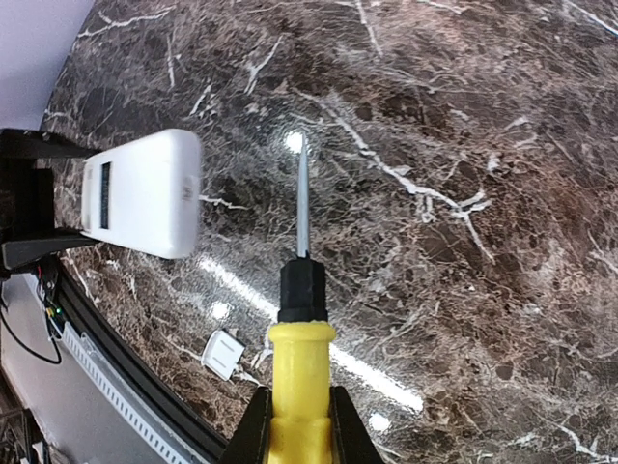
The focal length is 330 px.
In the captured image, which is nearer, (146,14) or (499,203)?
(499,203)

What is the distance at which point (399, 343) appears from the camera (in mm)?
255

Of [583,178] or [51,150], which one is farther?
[583,178]

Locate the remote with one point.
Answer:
(145,193)

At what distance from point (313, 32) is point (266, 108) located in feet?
0.297

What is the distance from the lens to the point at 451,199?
0.785 ft

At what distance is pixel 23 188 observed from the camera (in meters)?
0.192

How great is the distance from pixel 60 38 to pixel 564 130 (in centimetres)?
78.0

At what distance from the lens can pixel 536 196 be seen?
21.3 cm

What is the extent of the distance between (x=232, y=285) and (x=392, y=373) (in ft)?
0.556

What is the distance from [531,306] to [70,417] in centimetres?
73.6

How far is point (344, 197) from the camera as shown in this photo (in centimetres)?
27.2

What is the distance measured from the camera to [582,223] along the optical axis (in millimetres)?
196

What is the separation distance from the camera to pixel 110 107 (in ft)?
1.299

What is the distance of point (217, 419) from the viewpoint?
1.067 feet

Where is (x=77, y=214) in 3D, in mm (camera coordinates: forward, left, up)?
(423, 335, 29)

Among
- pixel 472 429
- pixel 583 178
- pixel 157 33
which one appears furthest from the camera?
pixel 157 33

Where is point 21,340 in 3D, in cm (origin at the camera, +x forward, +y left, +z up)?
(54.0, 63.1, -24.4)

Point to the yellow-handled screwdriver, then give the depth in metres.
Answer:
(297,387), 0.077 metres
